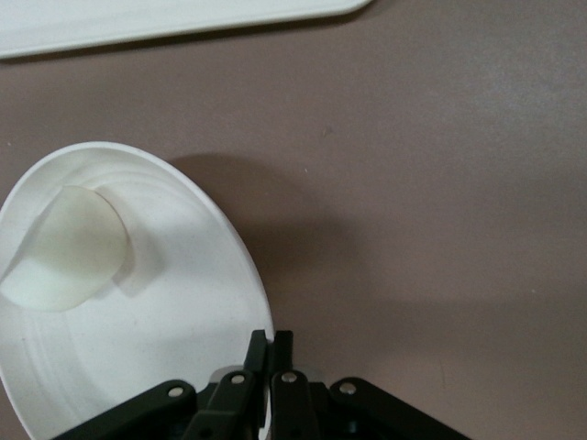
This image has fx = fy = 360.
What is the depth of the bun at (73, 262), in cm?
18.0
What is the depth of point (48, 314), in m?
0.223
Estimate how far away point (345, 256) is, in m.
0.211
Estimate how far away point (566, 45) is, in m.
0.176
